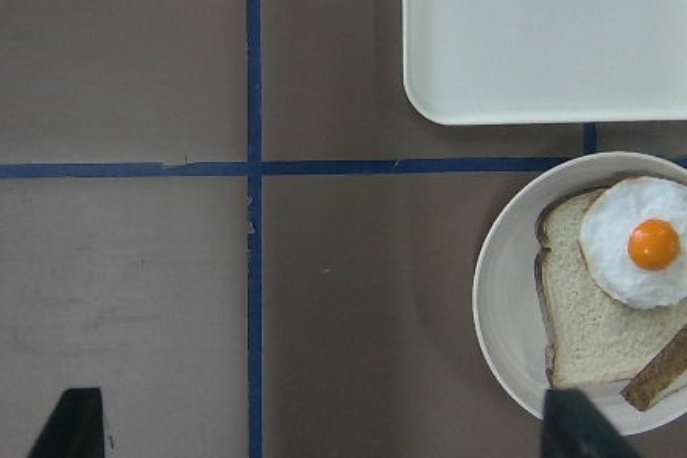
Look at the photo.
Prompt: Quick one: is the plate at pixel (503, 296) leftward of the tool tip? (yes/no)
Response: No

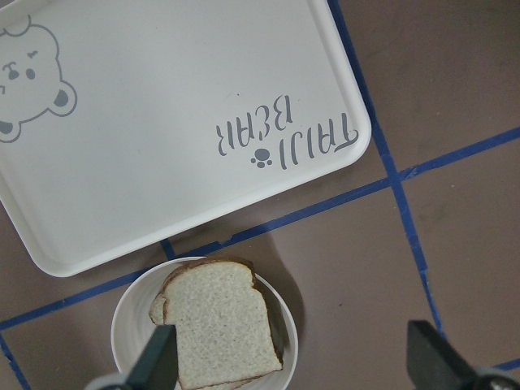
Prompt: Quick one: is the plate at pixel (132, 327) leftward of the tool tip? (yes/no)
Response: Yes

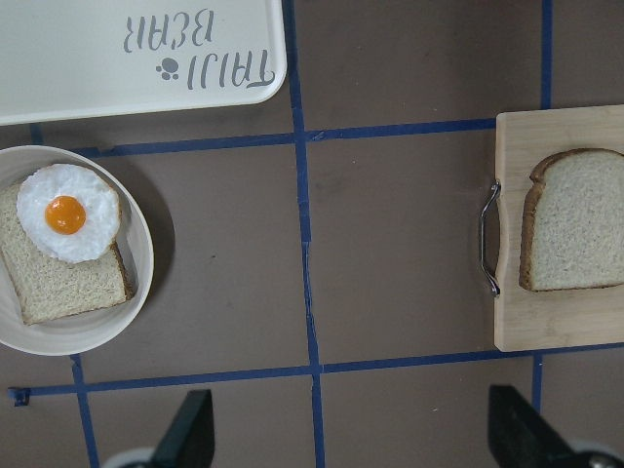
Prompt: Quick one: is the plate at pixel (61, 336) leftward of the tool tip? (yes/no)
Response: Yes

